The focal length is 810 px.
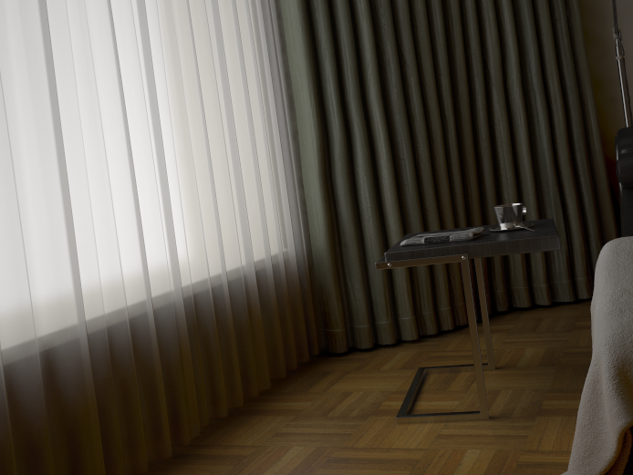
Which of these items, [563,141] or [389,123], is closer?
[389,123]

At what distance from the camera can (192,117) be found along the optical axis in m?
2.68

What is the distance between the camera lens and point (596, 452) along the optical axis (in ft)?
5.81

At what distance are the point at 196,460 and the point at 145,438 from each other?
0.59 ft

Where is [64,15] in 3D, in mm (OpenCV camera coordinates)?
(-669, -587, 2098)

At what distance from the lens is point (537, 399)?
254 cm

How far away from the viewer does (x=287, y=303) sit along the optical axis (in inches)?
124

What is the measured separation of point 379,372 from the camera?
10.2ft

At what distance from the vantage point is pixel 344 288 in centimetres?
348

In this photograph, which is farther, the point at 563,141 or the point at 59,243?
the point at 563,141

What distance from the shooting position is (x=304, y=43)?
10.8 feet

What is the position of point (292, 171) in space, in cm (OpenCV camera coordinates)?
(-10, -27, 328)

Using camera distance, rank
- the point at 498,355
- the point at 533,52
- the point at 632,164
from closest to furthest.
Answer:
1. the point at 632,164
2. the point at 498,355
3. the point at 533,52

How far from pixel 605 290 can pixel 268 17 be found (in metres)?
1.89

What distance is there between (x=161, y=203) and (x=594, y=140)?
7.59 feet

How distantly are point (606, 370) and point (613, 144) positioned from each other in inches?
102

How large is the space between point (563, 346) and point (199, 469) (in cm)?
150

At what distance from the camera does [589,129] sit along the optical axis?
3846mm

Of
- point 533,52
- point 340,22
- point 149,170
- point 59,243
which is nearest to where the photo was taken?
point 59,243

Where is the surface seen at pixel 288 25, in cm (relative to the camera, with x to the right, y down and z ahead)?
(-12, -89, 331)

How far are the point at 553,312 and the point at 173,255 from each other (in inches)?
78.2

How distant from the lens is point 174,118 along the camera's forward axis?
259 cm

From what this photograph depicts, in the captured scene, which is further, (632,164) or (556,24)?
(556,24)
